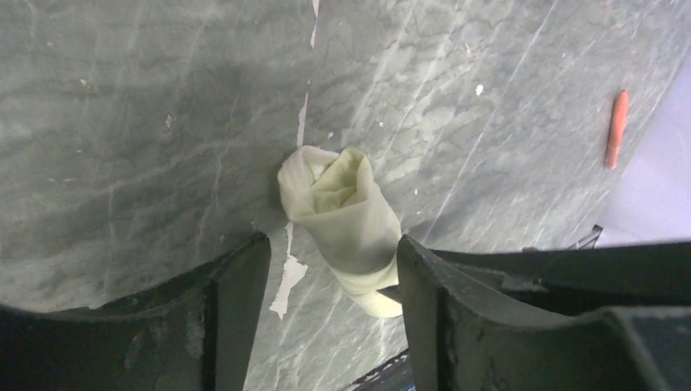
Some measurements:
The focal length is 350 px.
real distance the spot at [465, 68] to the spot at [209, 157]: 13.9 cm
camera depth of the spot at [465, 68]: 18.5 cm
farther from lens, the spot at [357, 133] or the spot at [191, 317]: the spot at [357, 133]
